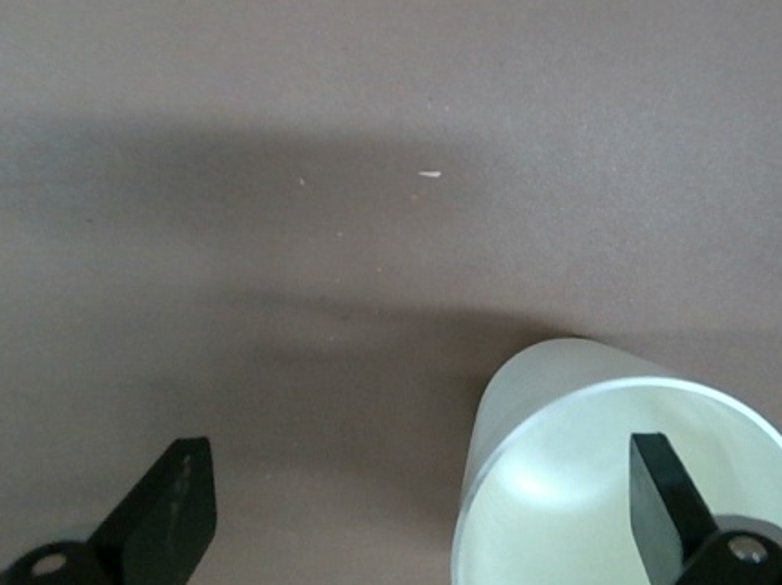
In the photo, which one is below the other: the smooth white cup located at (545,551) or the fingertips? The smooth white cup located at (545,551)
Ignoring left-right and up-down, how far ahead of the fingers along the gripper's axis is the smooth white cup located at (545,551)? 0.031 meters
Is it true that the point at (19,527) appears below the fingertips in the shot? Yes
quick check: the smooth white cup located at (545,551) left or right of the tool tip Right
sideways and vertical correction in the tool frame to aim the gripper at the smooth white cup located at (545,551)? Right: 0.034 meters, then down: 0.048 meters
